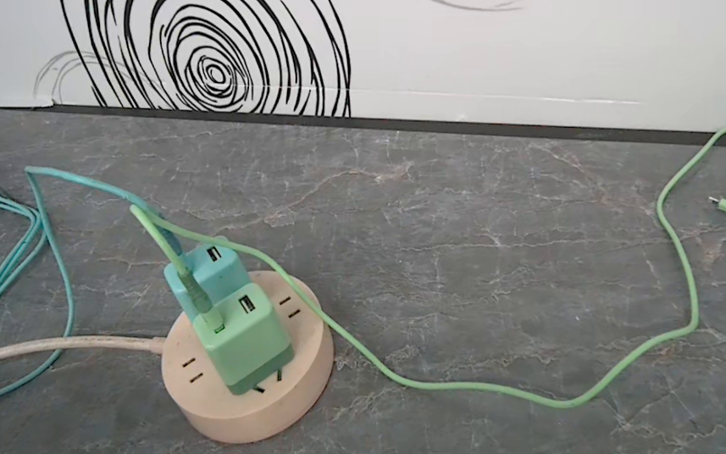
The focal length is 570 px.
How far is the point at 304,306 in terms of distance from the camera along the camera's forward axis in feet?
1.170

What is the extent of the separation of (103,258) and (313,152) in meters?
0.190

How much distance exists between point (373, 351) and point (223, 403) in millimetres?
95

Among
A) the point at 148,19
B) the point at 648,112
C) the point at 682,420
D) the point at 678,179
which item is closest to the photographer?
the point at 682,420

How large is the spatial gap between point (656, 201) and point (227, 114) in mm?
412

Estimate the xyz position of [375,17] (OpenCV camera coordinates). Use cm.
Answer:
(1.2, -17.0, 50.5)

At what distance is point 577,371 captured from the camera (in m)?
0.322

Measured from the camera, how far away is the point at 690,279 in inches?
13.40

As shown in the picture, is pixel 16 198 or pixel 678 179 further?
pixel 16 198

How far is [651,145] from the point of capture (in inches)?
17.24

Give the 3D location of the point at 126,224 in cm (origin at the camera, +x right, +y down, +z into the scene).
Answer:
(-19.6, -0.1, 48.7)

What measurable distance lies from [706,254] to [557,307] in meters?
0.106

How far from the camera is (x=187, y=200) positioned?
1.627 ft

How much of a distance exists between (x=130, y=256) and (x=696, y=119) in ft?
1.540

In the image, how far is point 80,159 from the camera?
56.5cm

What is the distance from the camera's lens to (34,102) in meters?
0.702

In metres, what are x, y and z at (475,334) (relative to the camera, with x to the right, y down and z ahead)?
(0.071, 0.064, 0.351)

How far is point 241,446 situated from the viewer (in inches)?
12.99

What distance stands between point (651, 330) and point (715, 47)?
226mm

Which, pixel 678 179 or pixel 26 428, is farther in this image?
pixel 678 179

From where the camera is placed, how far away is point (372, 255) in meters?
0.413

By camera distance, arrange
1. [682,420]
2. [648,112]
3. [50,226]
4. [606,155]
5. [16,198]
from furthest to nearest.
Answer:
[16,198], [50,226], [648,112], [606,155], [682,420]

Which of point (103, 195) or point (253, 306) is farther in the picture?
point (103, 195)
